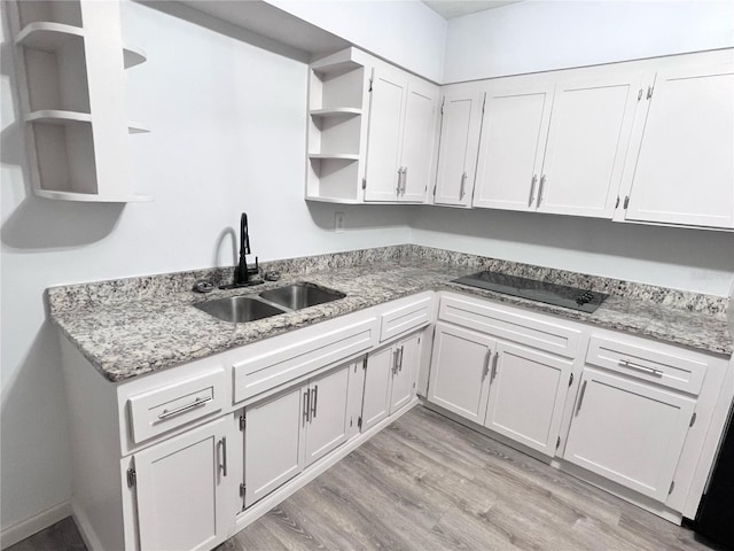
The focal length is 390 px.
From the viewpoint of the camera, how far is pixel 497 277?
2.65 m

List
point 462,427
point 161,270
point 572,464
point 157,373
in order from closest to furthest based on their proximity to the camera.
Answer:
point 157,373
point 161,270
point 572,464
point 462,427

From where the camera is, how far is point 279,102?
2.07 metres

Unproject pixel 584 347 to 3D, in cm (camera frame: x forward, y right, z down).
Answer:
(196, 111, 36)

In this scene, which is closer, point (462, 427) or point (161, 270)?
point (161, 270)

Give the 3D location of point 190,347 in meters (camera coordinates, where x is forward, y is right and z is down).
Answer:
(1.26, -0.58, 0.23)

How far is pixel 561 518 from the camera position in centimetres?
181

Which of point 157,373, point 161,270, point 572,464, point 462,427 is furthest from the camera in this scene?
point 462,427

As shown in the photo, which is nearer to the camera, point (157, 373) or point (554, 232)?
point (157, 373)

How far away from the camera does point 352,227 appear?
2.69 m

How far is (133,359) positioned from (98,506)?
73 centimetres

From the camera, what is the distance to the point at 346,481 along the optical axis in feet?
6.37

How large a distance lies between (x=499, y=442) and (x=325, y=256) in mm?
1568

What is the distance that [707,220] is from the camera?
1.87 meters

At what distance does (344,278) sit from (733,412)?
1.90 metres

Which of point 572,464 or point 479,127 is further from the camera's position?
point 479,127

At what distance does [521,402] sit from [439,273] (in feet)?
3.13

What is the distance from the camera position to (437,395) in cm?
252

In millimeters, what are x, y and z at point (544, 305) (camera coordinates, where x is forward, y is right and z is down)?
(2051, 943, 162)

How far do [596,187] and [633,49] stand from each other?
0.71m

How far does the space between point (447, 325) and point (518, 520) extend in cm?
105

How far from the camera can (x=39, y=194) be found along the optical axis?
1.34 metres

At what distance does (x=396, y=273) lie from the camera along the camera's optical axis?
2551 mm
